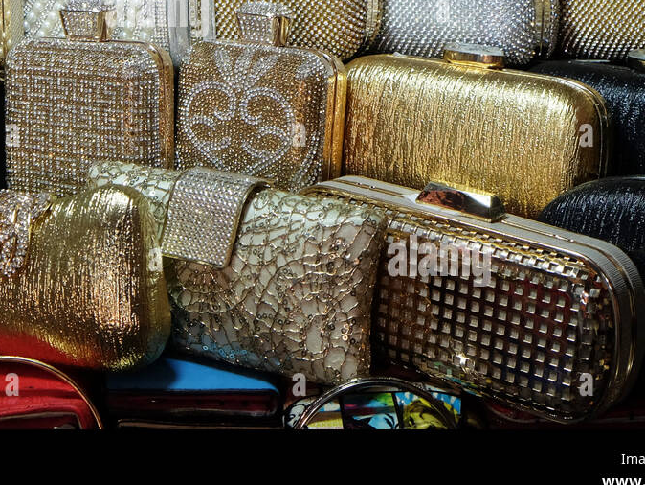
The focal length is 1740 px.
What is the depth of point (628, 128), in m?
0.912
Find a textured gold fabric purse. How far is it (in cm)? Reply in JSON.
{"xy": [33, 272], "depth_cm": 88.7}
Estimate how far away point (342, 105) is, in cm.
96.6
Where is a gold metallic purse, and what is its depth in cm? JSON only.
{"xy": [260, 269], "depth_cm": 87.6}
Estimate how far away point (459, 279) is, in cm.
83.6
